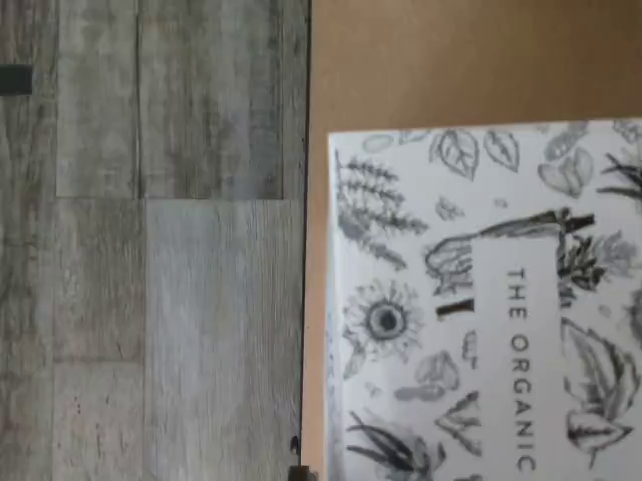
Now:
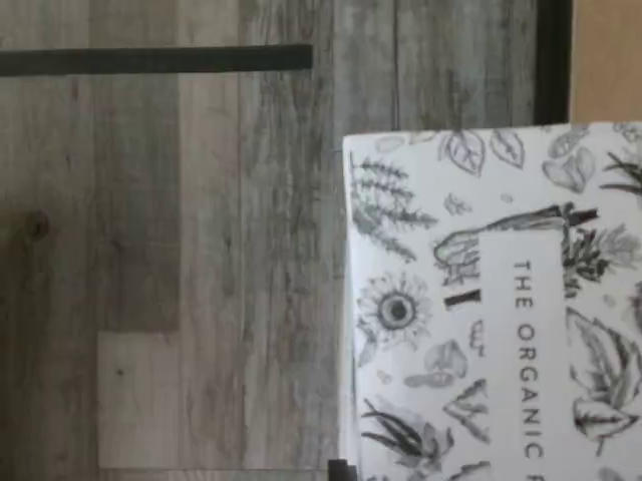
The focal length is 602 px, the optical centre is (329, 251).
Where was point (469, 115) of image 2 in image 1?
[231, 153]
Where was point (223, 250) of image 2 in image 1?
out of view
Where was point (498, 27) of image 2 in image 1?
[265, 46]
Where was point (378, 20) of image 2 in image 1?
[115, 36]
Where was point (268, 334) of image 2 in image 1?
out of view
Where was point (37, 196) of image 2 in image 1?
out of view
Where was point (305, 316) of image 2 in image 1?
[16, 411]
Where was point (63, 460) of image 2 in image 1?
out of view
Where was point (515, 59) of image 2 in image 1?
[286, 85]
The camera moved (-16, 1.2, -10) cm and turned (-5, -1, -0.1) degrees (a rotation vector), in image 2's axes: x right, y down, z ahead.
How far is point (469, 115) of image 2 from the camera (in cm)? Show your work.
Match in image 1: (231, 153)
Lens distortion: small
With the camera's turn undone = (231, 153) rotated by (5, 1, 0.1) degrees = (240, 98)
Shift in x = 240 − 469 = -229 px
Pixels from centre = 240 − 329 = -89 px
Depth = (focal length × move right − pixels from centre × move ahead) / shift = (602 × (-16) − (-89) × (-10)) / (-229) = (-9632 − 890) / (-229) = -10522 / (-229) = 45.9 cm
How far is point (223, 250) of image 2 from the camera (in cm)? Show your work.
Match in image 1: out of view, so can't triangulate
Estimated depth ≈ 46.6 cm
